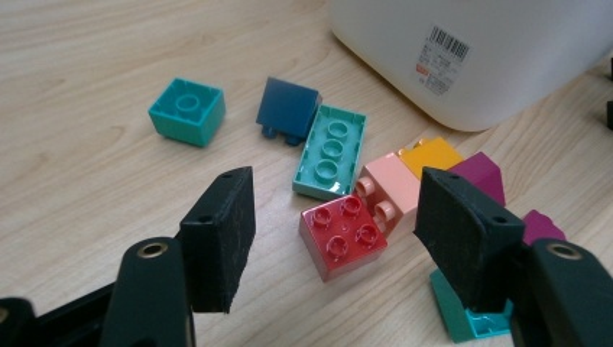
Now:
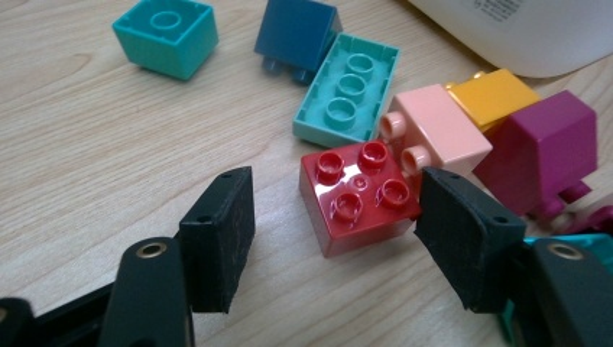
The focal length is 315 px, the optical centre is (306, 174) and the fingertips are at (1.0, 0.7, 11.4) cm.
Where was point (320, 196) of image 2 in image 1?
[316, 239]
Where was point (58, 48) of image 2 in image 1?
[96, 122]
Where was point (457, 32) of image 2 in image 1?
[410, 97]
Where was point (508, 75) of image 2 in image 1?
[442, 142]
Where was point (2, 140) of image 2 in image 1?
[66, 205]
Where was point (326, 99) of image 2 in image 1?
[314, 159]
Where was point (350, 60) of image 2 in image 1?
[330, 126]
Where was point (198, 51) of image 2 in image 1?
[213, 124]
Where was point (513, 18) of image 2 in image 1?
[447, 93]
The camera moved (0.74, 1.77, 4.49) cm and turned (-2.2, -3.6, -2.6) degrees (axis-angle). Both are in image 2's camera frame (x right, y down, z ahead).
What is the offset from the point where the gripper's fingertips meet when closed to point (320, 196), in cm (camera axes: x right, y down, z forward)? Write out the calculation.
Same point in image 1: (316, 239)
Lens distortion: small
With the camera's turn undone = (316, 239) rotated by (2.2, 3.6, 2.6) degrees = (333, 228)
Disparity in y = 228 - 196 = 32 px
Pixels from centre = 228 - 174 = 54 px
Depth = (focal length × move down - pixels from centre × move ahead) / disparity = (315 × 1.77 - 54 × 4.49) / 32 = (557.55 - 242.46) / 32 = 315.09 / 32 = 9.8 cm
Right of the camera = (x - centre x) × depth / focal length = (320 - 306) × 9.8 / 315 = 0.4 cm
Down from the camera = (y - centre y) × depth / focal length = (196 - 174) × 9.8 / 315 = 0.7 cm
Offset = (right, down, depth) - fingertips = (0.4, 0.7, 9.8) - (1.0, 0.7, 11.4) = (-0.6, 0.0, -1.6) cm
Between the fingers? yes
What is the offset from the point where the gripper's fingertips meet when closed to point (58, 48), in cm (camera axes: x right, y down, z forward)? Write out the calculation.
Same point in image 1: (96, 122)
Lens distortion: small
With the camera's turn undone = (96, 122) rotated by (2.2, 3.6, 2.6) degrees = (125, 103)
Disparity in x = 125 - 58 = 67 px
Pixels from centre = 125 - 306 = -181 px
Depth = (focal length × move right - pixels from centre × move ahead) / disparity = (315 × 0.74 - (-181) × 4.49) / 67 = (233.1 - (-812.69)) / 67 = 1045.79 / 67 = 15.6 cm
Right of the camera = (x - centre x) × depth / focal length = (58 - 306) × 15.6 / 315 = -12.3 cm
Down from the camera = (y - centre y) × depth / focal length = (48 - 174) × 15.6 / 315 = -6.2 cm
Offset = (right, down, depth) - fingertips = (-12.3, -6.2, 15.6) - (1.0, 0.7, 11.4) = (-13.3, -6.9, 4.2) cm
Between the fingers? no
